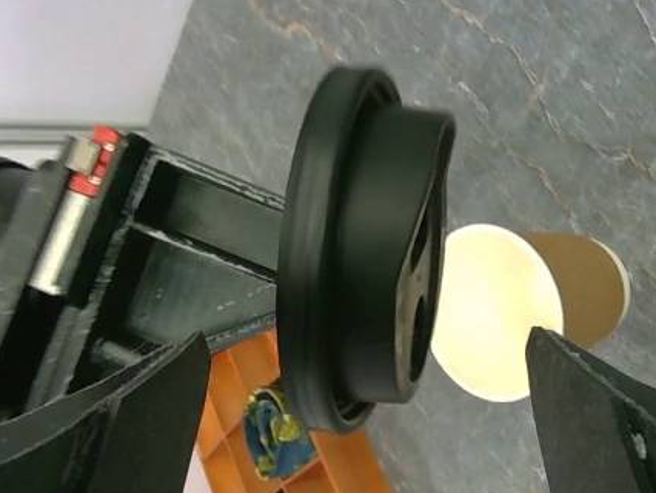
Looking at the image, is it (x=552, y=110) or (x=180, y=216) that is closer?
(x=180, y=216)

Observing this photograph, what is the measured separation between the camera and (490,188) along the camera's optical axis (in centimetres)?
39.6

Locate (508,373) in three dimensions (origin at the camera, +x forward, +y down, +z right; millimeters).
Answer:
(291, 63, 90)

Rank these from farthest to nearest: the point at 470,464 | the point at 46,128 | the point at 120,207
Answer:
the point at 46,128 > the point at 470,464 > the point at 120,207

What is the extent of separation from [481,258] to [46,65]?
0.661m

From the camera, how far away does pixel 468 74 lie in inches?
15.83

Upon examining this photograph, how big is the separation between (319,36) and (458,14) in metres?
0.160

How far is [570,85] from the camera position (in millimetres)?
342

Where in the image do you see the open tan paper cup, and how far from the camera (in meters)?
(488, 313), 0.334 meters

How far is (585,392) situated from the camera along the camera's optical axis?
10.5 centimetres

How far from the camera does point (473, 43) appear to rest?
1.299 ft

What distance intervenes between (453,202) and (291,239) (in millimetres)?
322

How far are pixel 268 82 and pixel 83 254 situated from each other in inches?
18.27

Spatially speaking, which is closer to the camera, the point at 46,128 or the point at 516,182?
the point at 516,182

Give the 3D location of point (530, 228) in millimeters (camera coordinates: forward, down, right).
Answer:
(375, -11, 128)

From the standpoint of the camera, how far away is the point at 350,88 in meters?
0.128

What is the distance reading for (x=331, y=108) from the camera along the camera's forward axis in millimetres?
125

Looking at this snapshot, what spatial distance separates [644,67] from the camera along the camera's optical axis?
307 millimetres

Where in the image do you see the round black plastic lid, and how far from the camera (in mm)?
(365, 244), 119 mm
